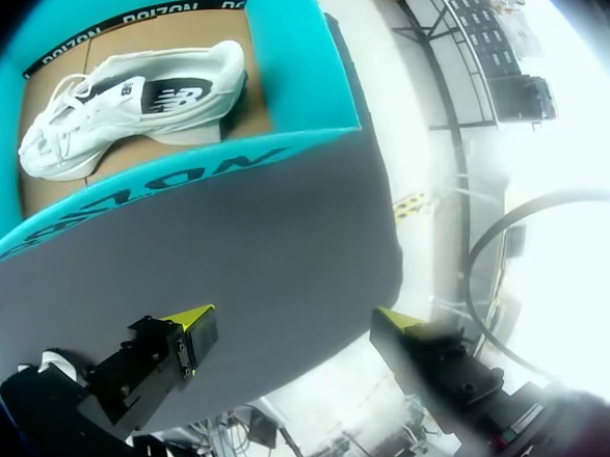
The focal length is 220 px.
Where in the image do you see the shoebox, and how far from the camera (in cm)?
[294, 73], 18.3 cm

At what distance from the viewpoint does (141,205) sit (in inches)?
8.10

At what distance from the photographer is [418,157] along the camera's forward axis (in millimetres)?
1650

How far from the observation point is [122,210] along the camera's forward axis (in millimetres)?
193

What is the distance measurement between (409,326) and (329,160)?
283 mm

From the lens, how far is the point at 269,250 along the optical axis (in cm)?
29.4

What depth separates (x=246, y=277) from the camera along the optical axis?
28.3 cm

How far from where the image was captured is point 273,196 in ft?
0.941

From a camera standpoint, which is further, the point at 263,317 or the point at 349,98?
the point at 263,317

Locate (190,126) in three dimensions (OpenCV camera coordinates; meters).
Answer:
(-0.107, -0.097, 0.171)

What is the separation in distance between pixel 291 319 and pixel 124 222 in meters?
0.278

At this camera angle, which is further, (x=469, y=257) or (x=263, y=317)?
(x=469, y=257)

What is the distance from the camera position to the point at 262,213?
0.925 ft

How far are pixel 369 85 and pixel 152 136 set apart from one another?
1595 millimetres

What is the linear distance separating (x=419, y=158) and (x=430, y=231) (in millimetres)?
704

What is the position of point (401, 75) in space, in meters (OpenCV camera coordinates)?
(0.874, -1.363, 1.465)

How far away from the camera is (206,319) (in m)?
0.090

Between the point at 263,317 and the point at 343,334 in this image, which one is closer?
the point at 263,317
